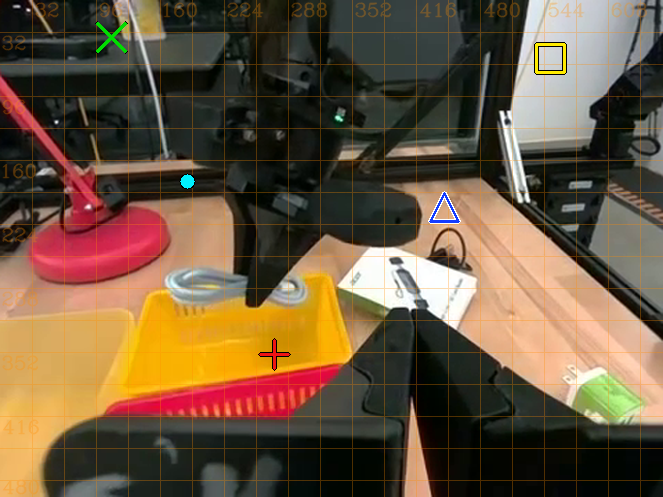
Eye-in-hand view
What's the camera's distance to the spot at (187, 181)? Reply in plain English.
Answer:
Estimated at 714 mm.
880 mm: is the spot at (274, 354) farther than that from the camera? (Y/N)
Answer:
N
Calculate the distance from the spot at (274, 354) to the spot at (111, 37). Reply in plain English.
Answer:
Close to 1044 mm.
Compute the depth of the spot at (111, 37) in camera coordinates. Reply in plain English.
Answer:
1108 mm.
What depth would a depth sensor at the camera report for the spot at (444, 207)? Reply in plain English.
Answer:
About 652 mm from the camera.
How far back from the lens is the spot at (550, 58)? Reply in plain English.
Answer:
2954 mm from the camera.
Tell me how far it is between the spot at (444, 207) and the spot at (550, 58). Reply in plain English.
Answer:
Looks like 2936 mm.
